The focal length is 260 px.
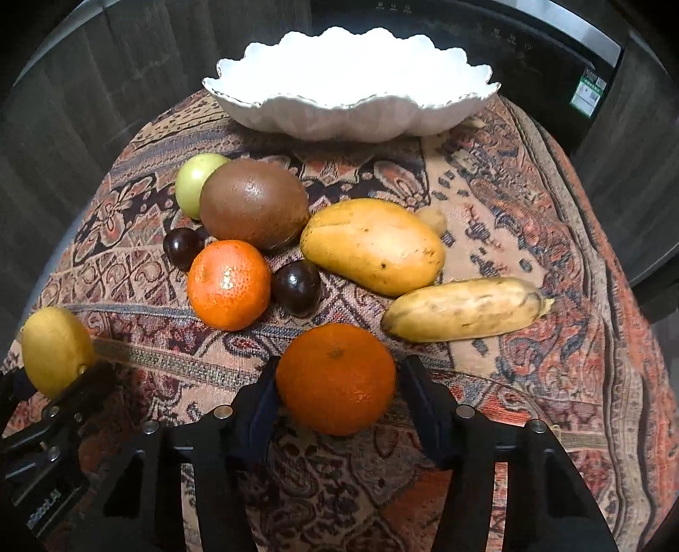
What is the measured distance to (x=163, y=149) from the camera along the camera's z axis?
213 millimetres

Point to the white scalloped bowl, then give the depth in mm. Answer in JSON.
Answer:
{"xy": [340, 115], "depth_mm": 135}

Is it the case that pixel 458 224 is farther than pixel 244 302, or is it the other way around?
pixel 458 224

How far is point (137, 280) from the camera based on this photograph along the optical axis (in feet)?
0.477

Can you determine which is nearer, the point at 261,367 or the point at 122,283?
the point at 261,367

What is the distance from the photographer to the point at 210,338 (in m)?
0.128

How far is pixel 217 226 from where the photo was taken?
0.399 feet

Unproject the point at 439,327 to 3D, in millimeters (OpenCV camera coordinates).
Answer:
(43, 16, 111)

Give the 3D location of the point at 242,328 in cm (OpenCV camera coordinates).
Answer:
(-5.0, 1.8, 12.1)

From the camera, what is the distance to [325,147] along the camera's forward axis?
194mm

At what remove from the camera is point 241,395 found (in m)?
0.084

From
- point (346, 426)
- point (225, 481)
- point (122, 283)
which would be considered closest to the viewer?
point (225, 481)

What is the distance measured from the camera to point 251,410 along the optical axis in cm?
7.7

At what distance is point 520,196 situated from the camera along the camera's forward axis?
0.169 m

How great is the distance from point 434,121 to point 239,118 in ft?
0.478

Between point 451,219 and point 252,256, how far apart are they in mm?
127

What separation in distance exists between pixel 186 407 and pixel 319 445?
7.4 centimetres

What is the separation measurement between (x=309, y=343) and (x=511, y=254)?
5.59 inches
